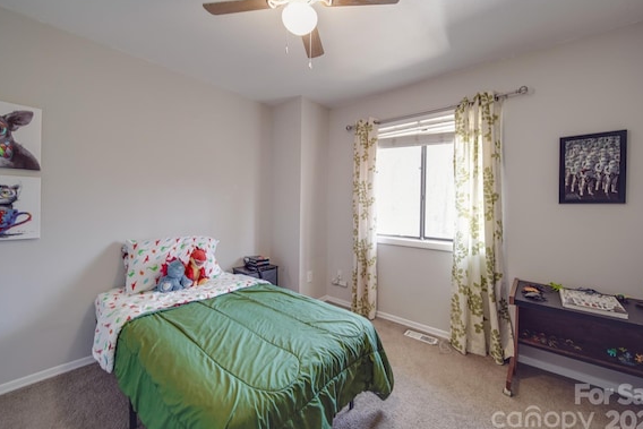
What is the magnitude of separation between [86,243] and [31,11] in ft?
5.25

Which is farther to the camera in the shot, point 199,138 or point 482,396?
point 199,138

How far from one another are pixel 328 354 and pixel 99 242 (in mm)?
2038

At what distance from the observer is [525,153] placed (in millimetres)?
2066

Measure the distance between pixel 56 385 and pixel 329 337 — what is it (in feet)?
6.59

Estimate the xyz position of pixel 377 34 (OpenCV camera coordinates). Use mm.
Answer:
(416, -1317, 1875)

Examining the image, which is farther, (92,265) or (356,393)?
(92,265)

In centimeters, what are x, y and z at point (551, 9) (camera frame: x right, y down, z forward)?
(145, -129, 157)

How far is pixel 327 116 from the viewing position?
3394 millimetres

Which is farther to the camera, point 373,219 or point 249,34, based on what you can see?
point 373,219

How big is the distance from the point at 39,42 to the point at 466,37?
9.95 ft

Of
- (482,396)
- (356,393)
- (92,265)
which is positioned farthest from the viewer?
(92,265)

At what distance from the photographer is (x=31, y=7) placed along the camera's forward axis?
1.72m

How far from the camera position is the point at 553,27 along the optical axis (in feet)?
5.68

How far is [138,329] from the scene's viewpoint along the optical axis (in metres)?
1.58

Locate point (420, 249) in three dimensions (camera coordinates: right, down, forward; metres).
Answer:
(1.03, 0.36, 2.69)

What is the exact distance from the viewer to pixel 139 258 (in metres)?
2.17

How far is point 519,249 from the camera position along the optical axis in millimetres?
2120

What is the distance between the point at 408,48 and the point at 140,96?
2.30 meters

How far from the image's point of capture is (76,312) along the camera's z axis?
2.08m

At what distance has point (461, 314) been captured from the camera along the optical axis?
2290 millimetres

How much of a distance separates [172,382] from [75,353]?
1584mm

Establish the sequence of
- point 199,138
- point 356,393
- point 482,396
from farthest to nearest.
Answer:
point 199,138 → point 482,396 → point 356,393
